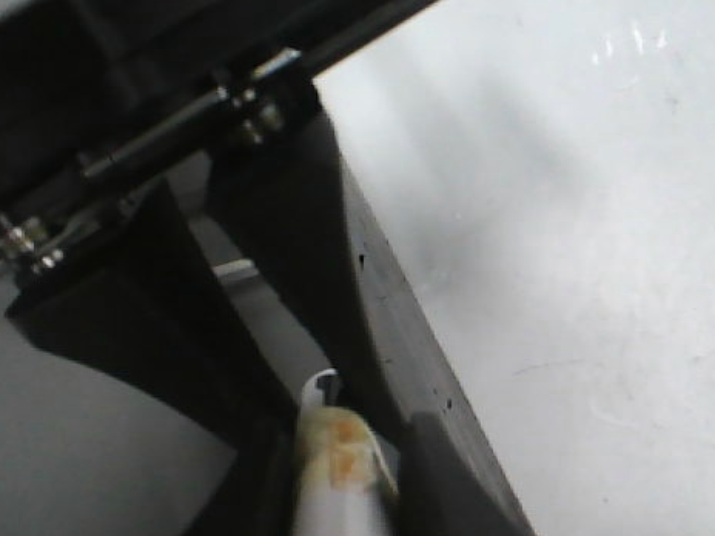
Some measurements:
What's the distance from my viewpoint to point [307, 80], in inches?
5.0 inches
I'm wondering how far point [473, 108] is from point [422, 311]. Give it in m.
0.070 metres
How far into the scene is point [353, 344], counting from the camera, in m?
0.138 metres
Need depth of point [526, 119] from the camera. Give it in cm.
23.6 centimetres
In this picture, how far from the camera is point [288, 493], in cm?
9.0 centimetres
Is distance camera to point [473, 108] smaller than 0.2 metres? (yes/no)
no
